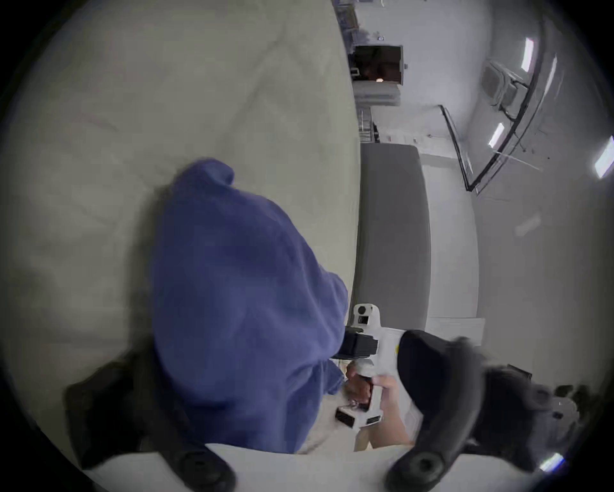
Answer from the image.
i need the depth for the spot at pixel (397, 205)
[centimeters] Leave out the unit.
111.2
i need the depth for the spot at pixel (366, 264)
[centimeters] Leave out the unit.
108.1
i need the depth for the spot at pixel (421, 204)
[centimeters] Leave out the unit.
106.6
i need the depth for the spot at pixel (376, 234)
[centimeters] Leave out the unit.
110.5
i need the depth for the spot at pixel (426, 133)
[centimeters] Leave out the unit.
593.9
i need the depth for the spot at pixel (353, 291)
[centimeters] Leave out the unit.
105.9
